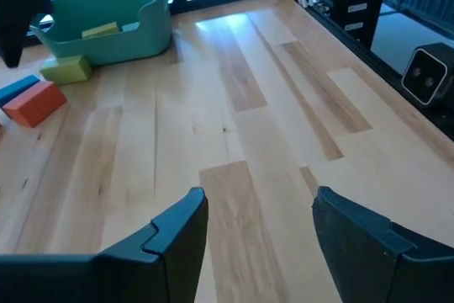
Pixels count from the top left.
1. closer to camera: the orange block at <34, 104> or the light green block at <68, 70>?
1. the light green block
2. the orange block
2
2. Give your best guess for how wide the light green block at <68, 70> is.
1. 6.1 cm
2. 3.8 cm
2
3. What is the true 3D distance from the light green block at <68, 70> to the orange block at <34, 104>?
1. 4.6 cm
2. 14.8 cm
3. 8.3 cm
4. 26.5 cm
3
